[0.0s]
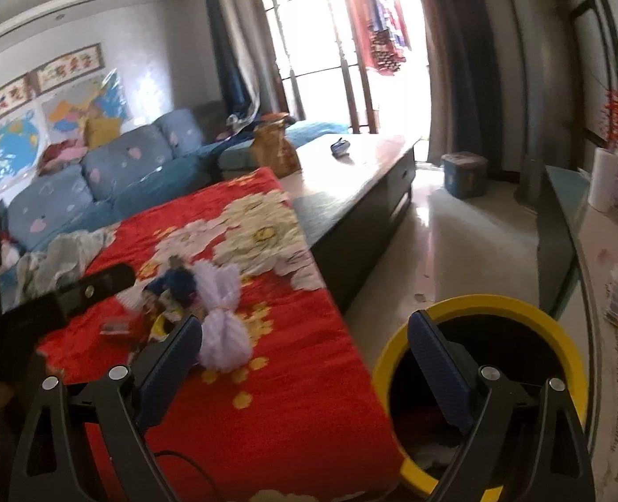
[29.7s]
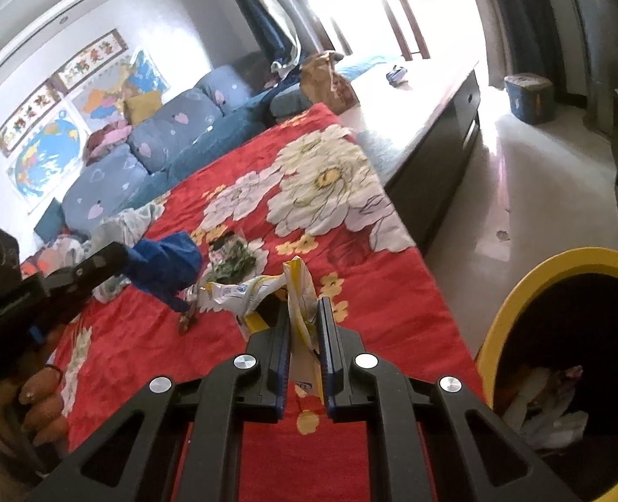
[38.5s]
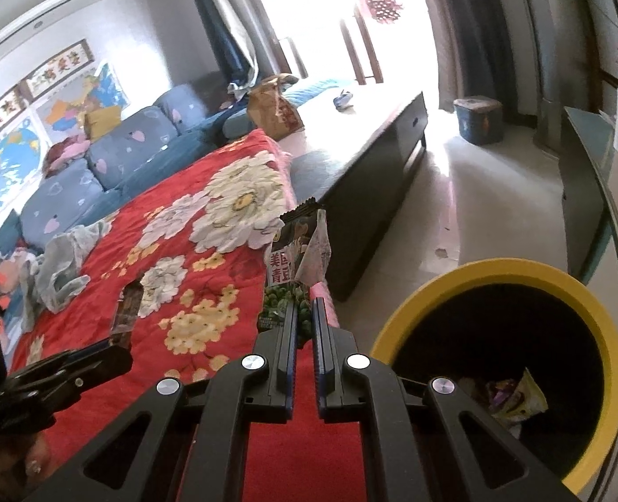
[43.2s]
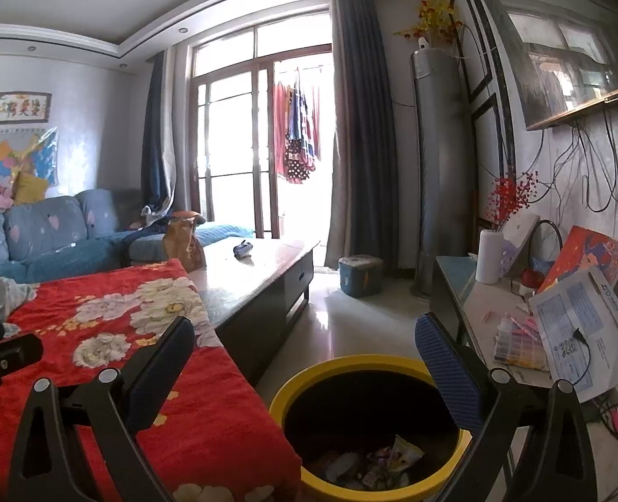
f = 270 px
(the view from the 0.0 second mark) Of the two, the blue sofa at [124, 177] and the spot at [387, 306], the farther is the blue sofa at [124, 177].
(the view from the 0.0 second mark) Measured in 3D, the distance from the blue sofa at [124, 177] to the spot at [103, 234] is 209.0 cm.
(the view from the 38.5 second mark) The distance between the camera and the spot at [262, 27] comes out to 205.5 cm.
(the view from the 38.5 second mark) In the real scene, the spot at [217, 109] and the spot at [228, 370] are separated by 315.4 cm, point to point.
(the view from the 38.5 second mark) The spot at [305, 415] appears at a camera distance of 14.6 cm.
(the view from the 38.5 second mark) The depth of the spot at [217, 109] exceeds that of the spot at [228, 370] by 253.3 cm.
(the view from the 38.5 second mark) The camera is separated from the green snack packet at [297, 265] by 13.4 cm.
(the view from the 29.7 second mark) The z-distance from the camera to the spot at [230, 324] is 25.0 cm.
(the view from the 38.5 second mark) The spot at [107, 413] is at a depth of 18.2 cm.
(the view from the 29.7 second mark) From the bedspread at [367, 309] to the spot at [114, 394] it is 32.0 cm.
